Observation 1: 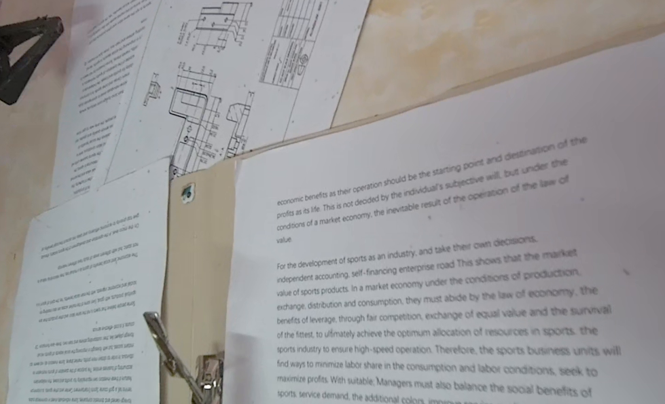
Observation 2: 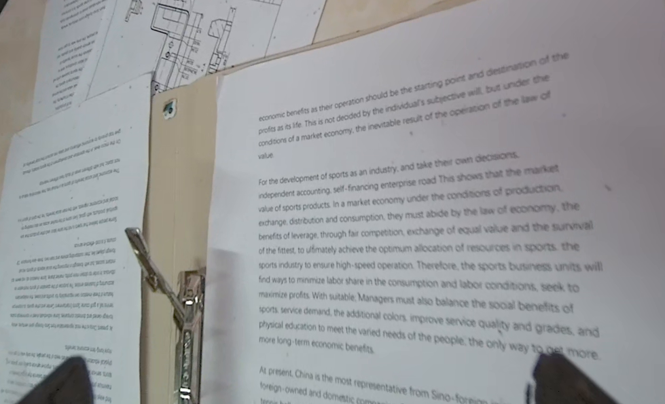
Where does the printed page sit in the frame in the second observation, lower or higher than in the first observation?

higher

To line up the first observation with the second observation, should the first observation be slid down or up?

up

